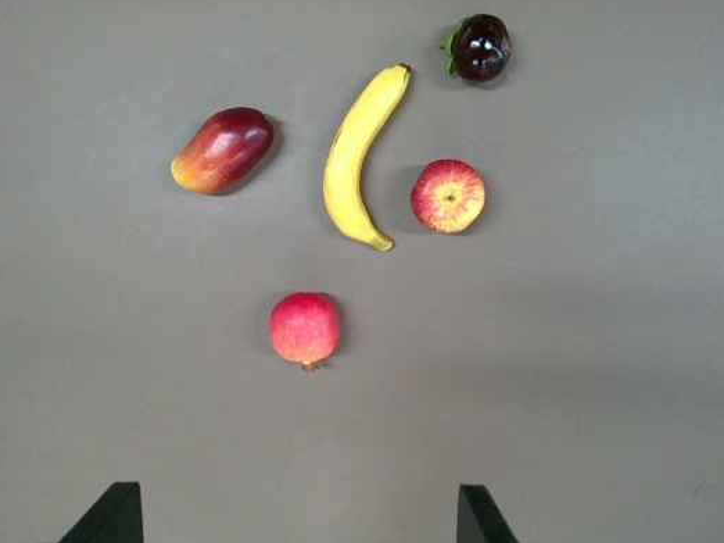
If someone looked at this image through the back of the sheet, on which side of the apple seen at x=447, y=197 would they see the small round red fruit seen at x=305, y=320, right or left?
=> right
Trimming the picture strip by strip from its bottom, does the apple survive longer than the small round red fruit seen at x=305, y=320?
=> yes
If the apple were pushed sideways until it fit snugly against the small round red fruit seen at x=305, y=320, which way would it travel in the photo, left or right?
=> left
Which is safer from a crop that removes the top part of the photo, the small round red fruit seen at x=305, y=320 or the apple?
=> the small round red fruit
